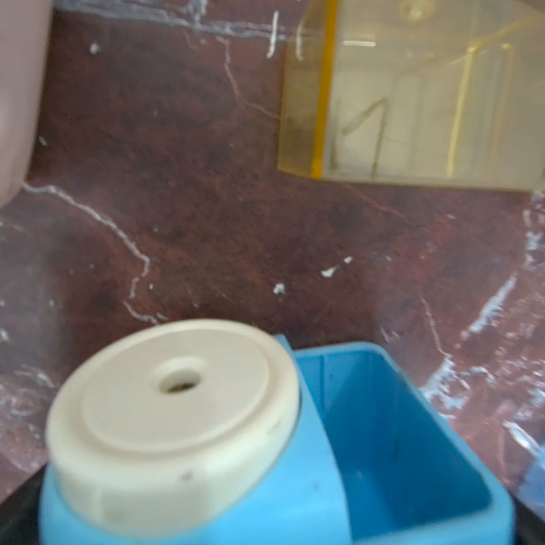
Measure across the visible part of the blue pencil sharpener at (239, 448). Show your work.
Physical size ≈ 8.1 cm
Opposite edges: (48, 448), (468, 448)
Apparent size = 468 − 48 = 420 px
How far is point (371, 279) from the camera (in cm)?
10.7
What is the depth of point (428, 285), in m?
0.11
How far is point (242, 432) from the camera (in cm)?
5.9
